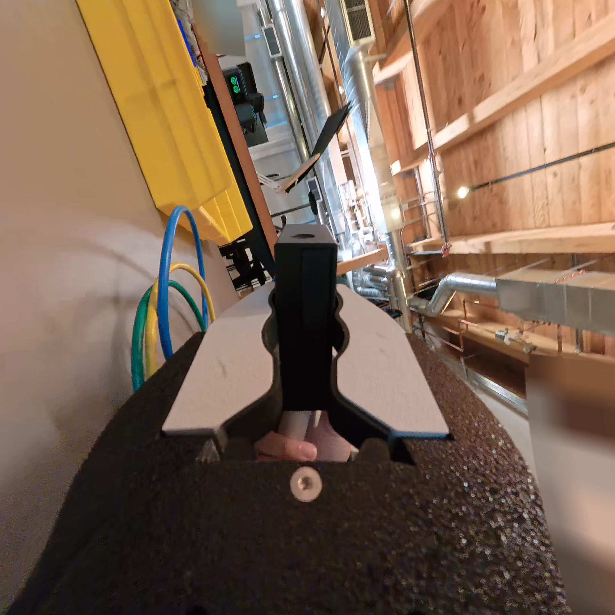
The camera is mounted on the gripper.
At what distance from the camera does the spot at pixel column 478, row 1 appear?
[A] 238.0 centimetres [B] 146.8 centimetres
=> [A] 238.0 centimetres
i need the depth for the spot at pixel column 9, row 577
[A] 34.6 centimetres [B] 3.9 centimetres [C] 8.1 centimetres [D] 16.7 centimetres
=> [C] 8.1 centimetres
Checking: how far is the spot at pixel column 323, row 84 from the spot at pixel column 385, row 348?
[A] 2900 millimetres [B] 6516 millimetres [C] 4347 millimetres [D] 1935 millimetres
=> [B] 6516 millimetres
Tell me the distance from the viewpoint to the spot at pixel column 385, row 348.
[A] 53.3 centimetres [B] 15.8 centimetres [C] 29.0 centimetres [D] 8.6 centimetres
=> [D] 8.6 centimetres
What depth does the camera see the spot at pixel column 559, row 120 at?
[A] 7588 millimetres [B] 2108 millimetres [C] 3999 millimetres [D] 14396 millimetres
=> [B] 2108 millimetres
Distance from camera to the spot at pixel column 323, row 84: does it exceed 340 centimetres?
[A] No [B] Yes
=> [B] Yes
